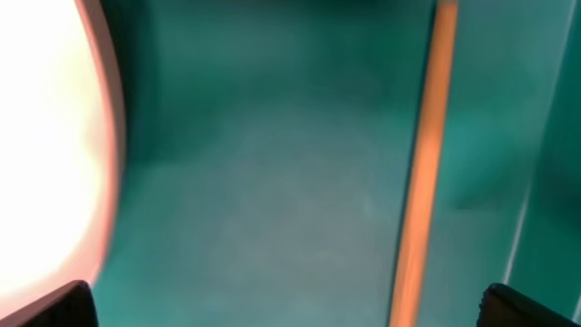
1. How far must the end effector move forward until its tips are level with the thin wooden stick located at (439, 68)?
approximately 2.8 cm
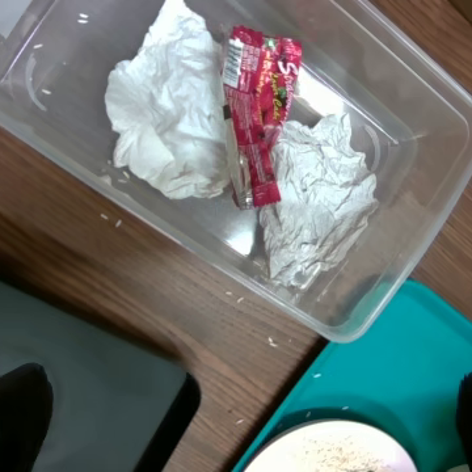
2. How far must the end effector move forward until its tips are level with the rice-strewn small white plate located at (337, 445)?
approximately 19.7 cm
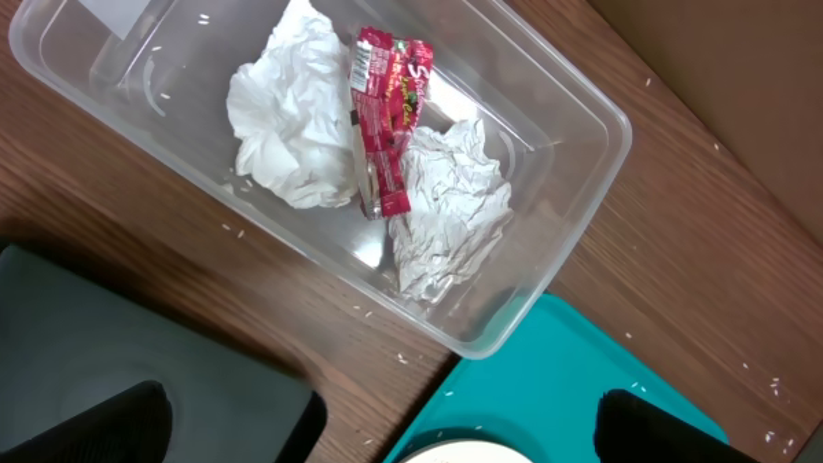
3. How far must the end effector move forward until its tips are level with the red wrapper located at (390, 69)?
approximately 27.8 cm
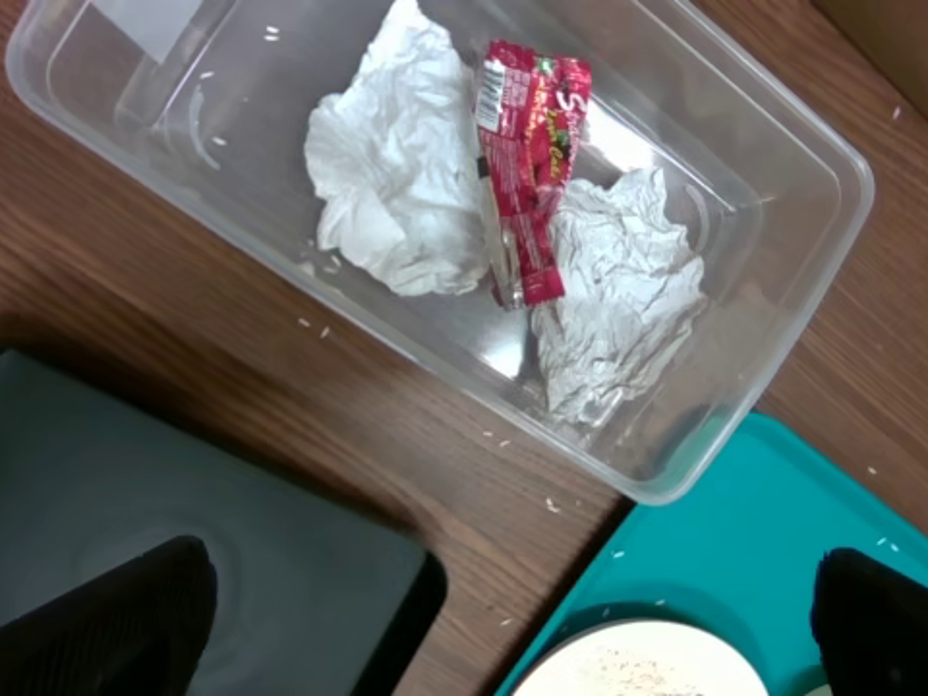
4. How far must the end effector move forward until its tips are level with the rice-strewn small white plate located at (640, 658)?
approximately 19.5 cm
